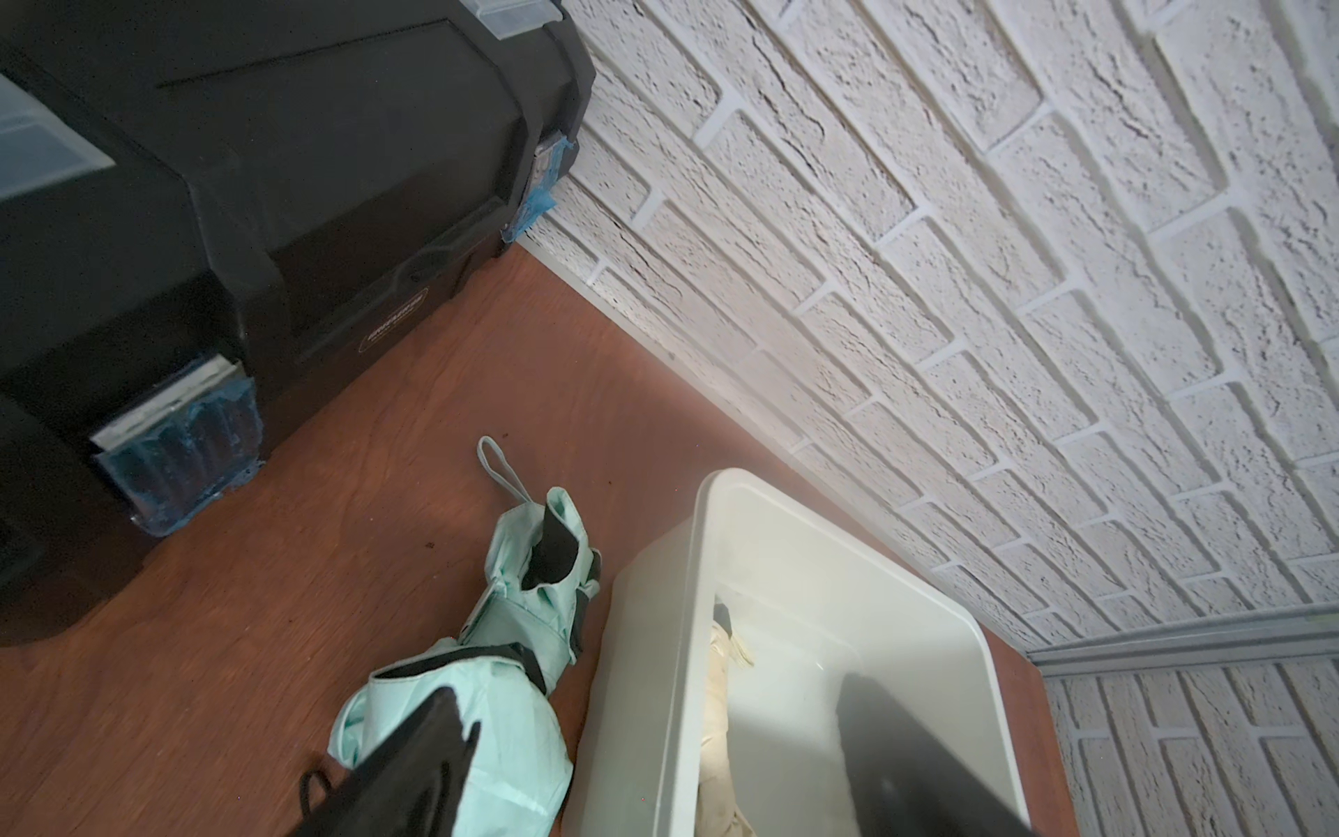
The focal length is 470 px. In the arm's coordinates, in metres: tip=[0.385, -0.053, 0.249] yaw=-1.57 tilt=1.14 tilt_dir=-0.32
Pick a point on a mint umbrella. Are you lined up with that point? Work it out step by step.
Mint umbrella: at (508, 711)
Spot straight below the gripper: (411, 733)
Offset right in the image ≈ 0.024 m
Offset up in the image ≈ 0.006 m
Image right, in the arm's axes = (cos(yaw), sin(yaw)) = (cos(-1.57), sin(-1.57)) = (0.001, -1.000)
Image up, in the arm's axes = (-sin(yaw), cos(yaw)) = (1.000, 0.001)
Move = offset right × image right + offset up × image up = 0.024 × (0.001, -1.000) + 0.006 × (1.000, 0.001) = (0.006, -0.024) m
Target = tip + move = (0.385, -0.053) + (0.006, -0.024) = (0.391, -0.077) m
Distance to move = √(0.006² + (-0.024)²) = 0.025 m
Lined up (within 0.02 m)? 0.025 ≥ 0.02, so no
